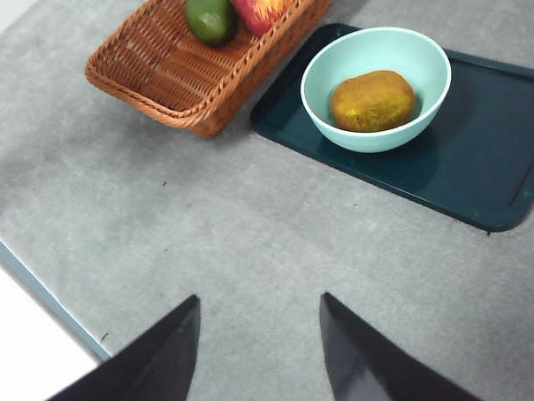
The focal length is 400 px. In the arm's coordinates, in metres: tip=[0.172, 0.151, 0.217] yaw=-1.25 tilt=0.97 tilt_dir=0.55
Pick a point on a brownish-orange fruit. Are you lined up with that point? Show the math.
Brownish-orange fruit: at (373, 100)
Spot straight below the gripper: (344, 397)
Gap right in the picture ≈ 0.055 m
Gap up in the picture ≈ 0.220 m
Picture right, in the arm's axes = (cos(yaw), sin(yaw)) = (cos(-1.25), sin(-1.25)) = (0.315, -0.949)
Picture up, in the arm's axes = (-sin(yaw), cos(yaw)) = (0.949, 0.315)
Move = gap right × picture right + gap up × picture up = 0.055 × (0.315, -0.949) + 0.220 × (0.949, 0.315) = (0.226, 0.017) m
Target = tip + move = (0.172, 0.151) + (0.226, 0.017) = (0.398, 0.168) m
Length of the move = √(0.226² + 0.017²) = 0.227 m
Lined up (within 0.02 m)? 0.227 ≥ 0.02, so no
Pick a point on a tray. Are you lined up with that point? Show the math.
Tray: at (472, 168)
Spot straight below the gripper: (344, 397)
Gap right in the picture ≈ 0.124 m
Gap up in the picture ≈ 0.168 m
Picture right, in the arm's axes = (cos(yaw), sin(yaw)) = (cos(-1.25), sin(-1.25)) = (0.315, -0.949)
Picture up, in the arm's axes = (-sin(yaw), cos(yaw)) = (0.949, 0.315)
Move = gap right × picture right + gap up × picture up = 0.124 × (0.315, -0.949) + 0.168 × (0.949, 0.315) = (0.198, -0.065) m
Target = tip + move = (0.172, 0.151) + (0.198, -0.065) = (0.370, 0.086) m
Length of the move = √(0.198² + (-0.065)²) = 0.208 m
Lined up (within 0.02 m)? 0.208 ≥ 0.02, so no
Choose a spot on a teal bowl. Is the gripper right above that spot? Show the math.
Teal bowl: at (326, 104)
Spot straight below the gripper: (344, 397)
Gap right in the picture ≈ 0.016 m, after correcting for the viewing angle (in raw pixels, the point is left of the landing spot)
Gap up in the picture ≈ 0.244 m
Picture right, in the arm's axes = (cos(yaw), sin(yaw)) = (cos(-1.25), sin(-1.25)) = (0.315, -0.949)
Picture up, in the arm's axes = (-sin(yaw), cos(yaw)) = (0.949, 0.315)
Move = gap right × picture right + gap up × picture up = 0.016 × (0.315, -0.949) + 0.244 × (0.949, 0.315) = (0.237, 0.062) m
Target = tip + move = (0.172, 0.151) + (0.237, 0.062) = (0.409, 0.213) m
Length of the move = √(0.237² + 0.062²) = 0.245 m
Lined up (within 0.02 m)? 0.245 ≥ 0.02, so no
